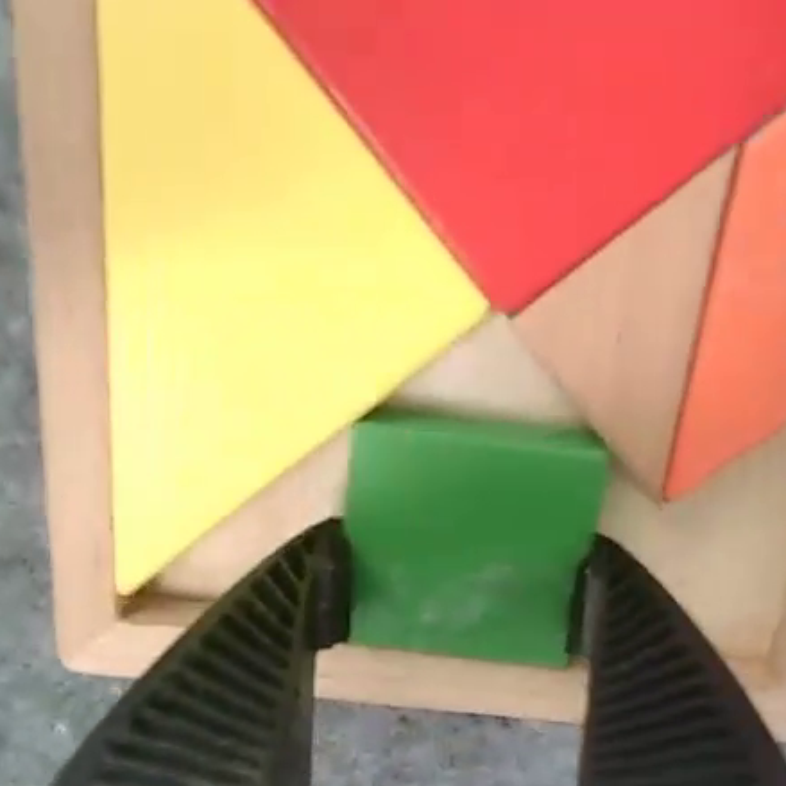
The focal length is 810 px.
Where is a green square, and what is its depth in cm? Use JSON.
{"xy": [462, 527], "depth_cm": 13.0}
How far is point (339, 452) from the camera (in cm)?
13.7
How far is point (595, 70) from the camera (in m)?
0.108
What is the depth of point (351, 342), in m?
0.128
